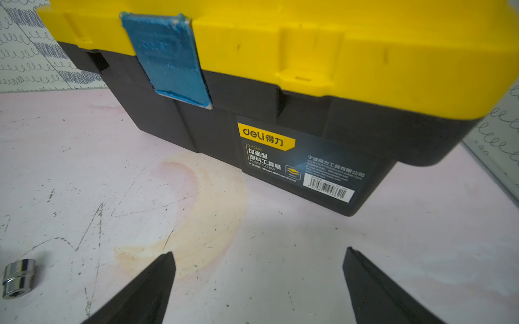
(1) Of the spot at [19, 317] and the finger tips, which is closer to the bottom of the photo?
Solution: The spot at [19, 317]
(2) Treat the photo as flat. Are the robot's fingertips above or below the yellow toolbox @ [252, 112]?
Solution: Below
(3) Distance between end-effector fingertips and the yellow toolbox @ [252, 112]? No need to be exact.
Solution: About 9 cm
